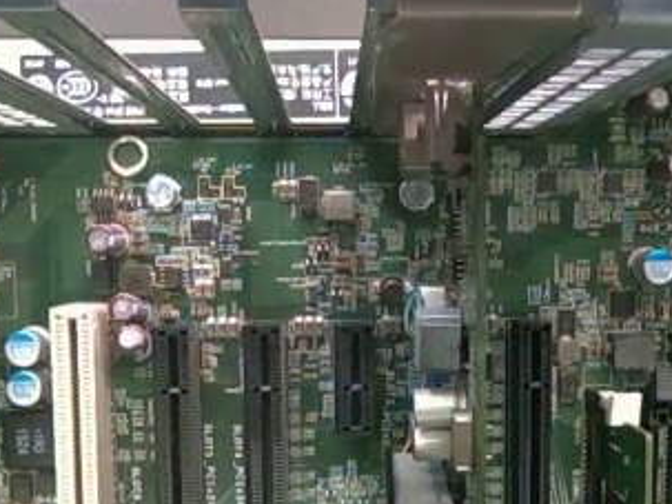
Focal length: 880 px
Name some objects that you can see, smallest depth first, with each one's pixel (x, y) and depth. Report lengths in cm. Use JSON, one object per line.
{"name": "blue silver capacitor", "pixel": [27, 347], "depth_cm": 19.5}
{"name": "blue silver capacitor", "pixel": [27, 387], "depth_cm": 19.5}
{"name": "black PCIe slot", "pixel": [353, 343], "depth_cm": 20.4}

